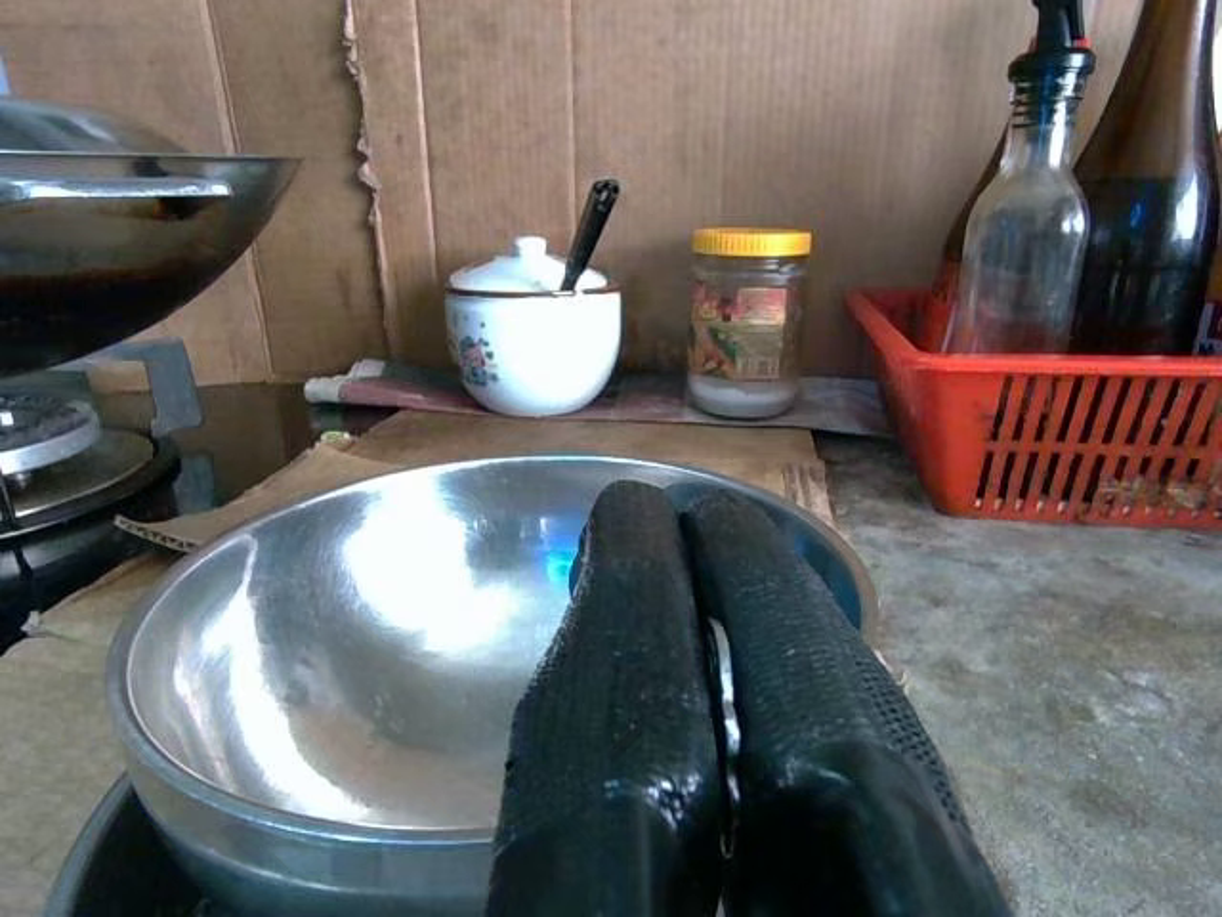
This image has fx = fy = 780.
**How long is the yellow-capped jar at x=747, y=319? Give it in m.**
0.115

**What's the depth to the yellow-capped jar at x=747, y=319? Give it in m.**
0.474

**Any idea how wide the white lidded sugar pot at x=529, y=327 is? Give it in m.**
0.110

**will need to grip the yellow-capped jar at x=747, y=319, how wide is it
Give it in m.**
0.067

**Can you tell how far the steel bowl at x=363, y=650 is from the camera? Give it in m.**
0.199

